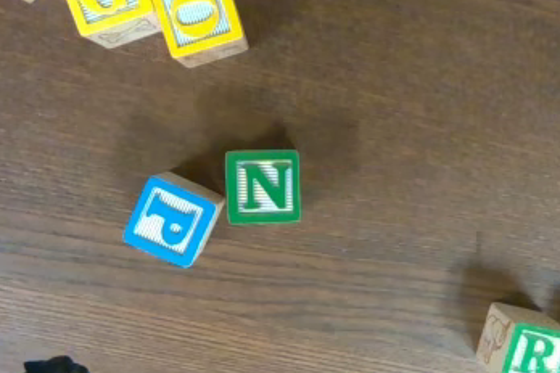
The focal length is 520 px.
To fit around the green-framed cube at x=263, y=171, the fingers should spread 1.2 inches.
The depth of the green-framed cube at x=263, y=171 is 8.5 inches.
